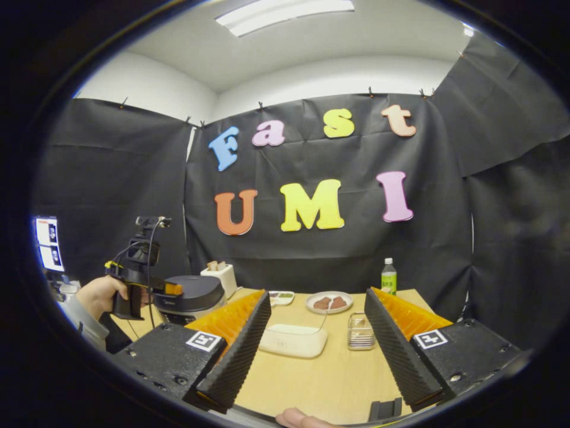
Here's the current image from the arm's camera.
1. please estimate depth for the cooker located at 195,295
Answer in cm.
44 cm
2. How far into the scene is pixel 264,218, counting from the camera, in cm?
114 cm
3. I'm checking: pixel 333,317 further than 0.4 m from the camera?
Yes
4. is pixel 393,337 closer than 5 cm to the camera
No
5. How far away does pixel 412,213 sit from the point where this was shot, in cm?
84 cm
